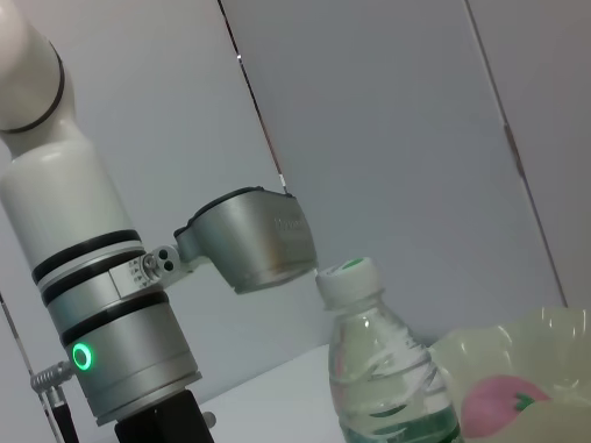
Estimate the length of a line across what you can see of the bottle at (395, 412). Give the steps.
Physical size ~ 5.8 cm
Endpoints: (343, 431), (447, 394)
Size in the image = sqrt((447 - 343)**2 + (431 - 394)**2) = 110 px
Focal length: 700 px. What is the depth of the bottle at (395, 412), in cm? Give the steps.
Depth = focal length * physical size / size in the image = 700 * 5.8 / 110 = 36.9 cm
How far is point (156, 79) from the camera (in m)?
0.914
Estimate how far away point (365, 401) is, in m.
0.366
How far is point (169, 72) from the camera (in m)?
0.921
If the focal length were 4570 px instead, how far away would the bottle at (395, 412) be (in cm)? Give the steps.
Depth = focal length * physical size / size in the image = 4570 * 5.8 / 110 = 241.0 cm
